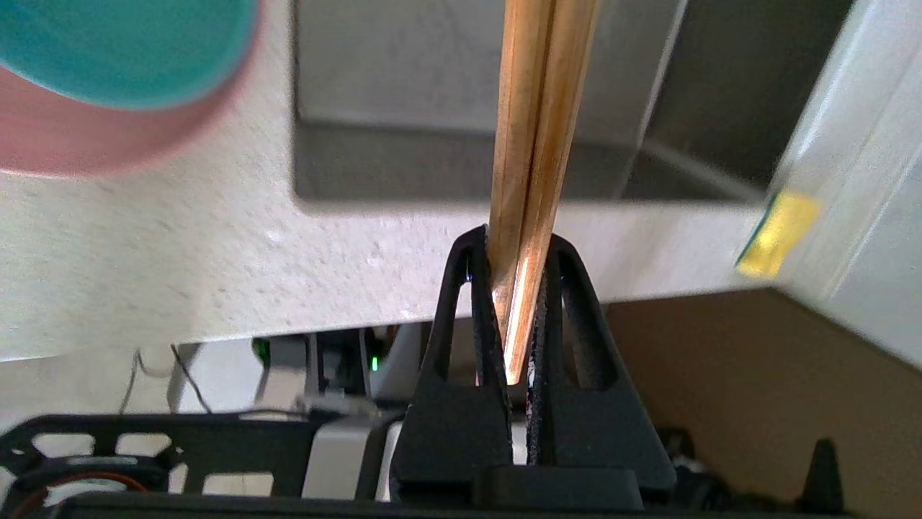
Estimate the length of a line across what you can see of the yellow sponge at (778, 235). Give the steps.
Real size: about 10.9 cm
Endpoints: (755, 277), (802, 195)
Size in the image = sqrt((802 - 755)^2 + (277 - 195)^2) = 95 px
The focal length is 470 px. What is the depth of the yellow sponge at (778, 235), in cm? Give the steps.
Distance from the camera = focal length * real size / size in the image = 470 * 10.9 / 95 = 53.9 cm
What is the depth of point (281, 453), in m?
0.421
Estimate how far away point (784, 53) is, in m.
0.490
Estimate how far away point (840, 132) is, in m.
0.533
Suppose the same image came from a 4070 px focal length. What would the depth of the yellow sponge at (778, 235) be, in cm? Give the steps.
Distance from the camera = focal length * real size / size in the image = 4070 * 10.9 / 95 = 467.0 cm
